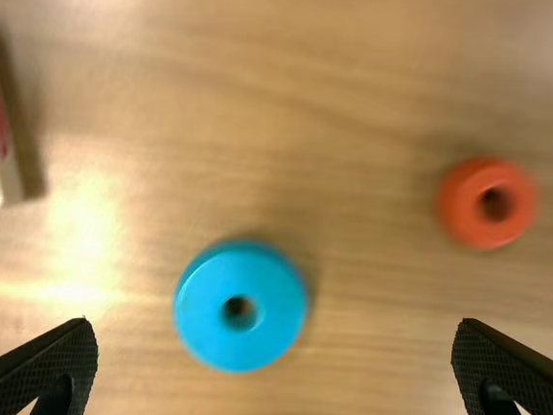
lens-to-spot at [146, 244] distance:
18.3 cm.
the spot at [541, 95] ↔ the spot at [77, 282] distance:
24.9 cm.
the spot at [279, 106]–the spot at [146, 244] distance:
9.4 cm.
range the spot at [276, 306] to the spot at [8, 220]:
13.7 cm.
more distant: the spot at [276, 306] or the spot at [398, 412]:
The spot at [398, 412].
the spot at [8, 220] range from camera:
17.9 cm.
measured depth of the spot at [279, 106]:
17.8 cm.
